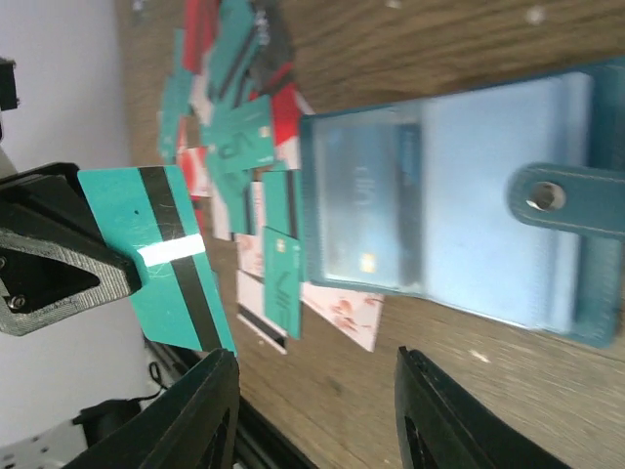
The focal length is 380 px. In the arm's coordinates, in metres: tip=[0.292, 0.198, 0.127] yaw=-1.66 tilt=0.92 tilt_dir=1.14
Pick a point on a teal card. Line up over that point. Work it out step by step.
Teal card: pixel (283, 259)
Going straight down, the gripper lands at: (508, 291)
Error right in the image ≈ -0.186 m
Error up in the image ≈ -0.023 m, after correcting for the viewing angle (in raw pixels, the point is above the landing spot)
Image right, in the arm's axes = (cos(yaw), sin(yaw)) = (cos(-1.66), sin(-1.66)) = (-0.089, -0.996)
Image up, in the arm's axes = (-sin(yaw), cos(yaw)) = (0.996, -0.089)
Move = error right × image right + error up × image up = -0.186 × (-0.089, -0.996) + (-0.023) × (0.996, -0.089) = (-0.006, 0.187) m
Goal = tip + move = (0.292, 0.198) + (-0.006, 0.187) = (0.286, 0.385) m
Length of the move = √((-0.006)² + 0.187²) = 0.187 m
Lined up before the move (within 0.02 m)? 0.187 ≥ 0.02, so no
